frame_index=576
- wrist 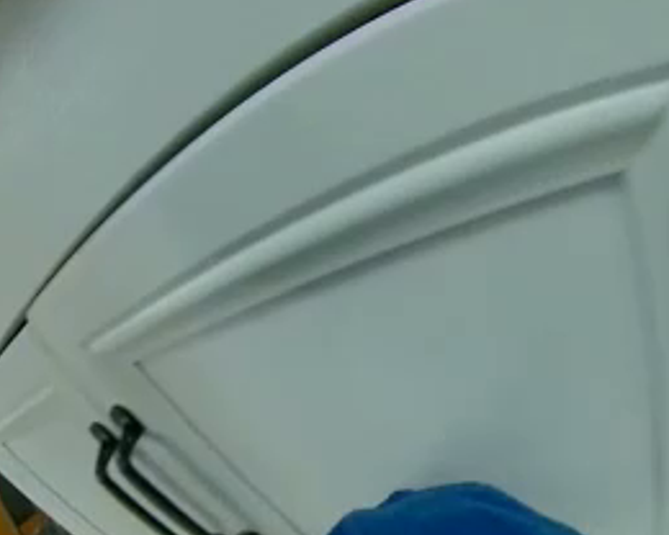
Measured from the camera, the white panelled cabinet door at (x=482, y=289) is ten centimetres away.
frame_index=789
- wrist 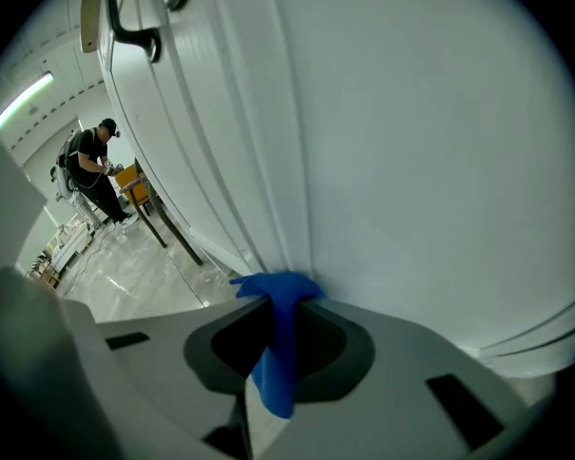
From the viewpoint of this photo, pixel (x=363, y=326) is six centimetres away.
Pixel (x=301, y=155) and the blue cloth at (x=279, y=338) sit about twelve centimetres from each other.
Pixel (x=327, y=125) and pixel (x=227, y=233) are fourteen centimetres apart.
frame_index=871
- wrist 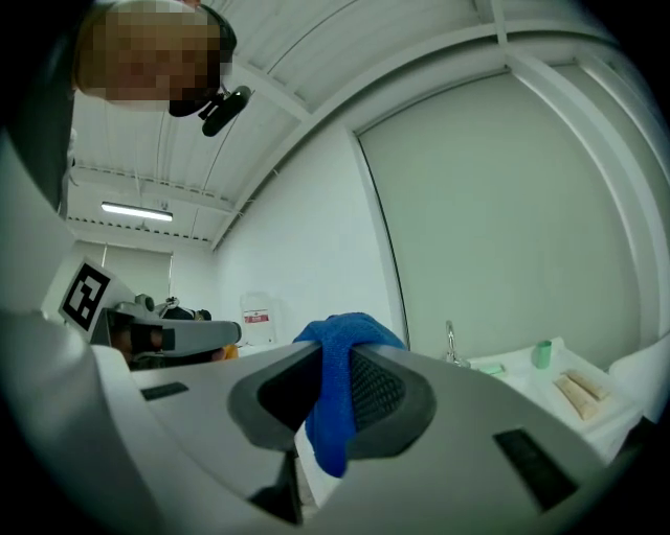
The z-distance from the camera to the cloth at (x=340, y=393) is nine centimetres.
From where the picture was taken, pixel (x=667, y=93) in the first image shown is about seven centimetres away.
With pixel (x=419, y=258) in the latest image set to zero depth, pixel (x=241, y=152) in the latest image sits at sixty-nine centimetres.
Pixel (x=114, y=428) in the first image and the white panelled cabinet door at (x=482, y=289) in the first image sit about twenty-one centimetres from each other.
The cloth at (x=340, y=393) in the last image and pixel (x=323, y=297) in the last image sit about one hundred centimetres from each other.
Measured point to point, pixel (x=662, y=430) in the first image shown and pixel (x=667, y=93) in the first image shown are eleven centimetres apart.
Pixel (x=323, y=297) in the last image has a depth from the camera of one hundred eight centimetres.
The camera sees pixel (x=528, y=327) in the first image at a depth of ten centimetres.
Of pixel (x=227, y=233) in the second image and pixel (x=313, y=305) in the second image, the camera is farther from pixel (x=227, y=233) in the second image.
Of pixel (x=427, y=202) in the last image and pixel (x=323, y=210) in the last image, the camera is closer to pixel (x=427, y=202) in the last image.
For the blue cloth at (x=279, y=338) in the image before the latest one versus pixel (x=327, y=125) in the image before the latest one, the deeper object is the blue cloth at (x=279, y=338) in the image before the latest one.
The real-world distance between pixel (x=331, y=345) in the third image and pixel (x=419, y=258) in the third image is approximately eighty-nine centimetres.
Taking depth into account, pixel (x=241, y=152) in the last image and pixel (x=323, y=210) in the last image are one hundred fifty-one centimetres apart.
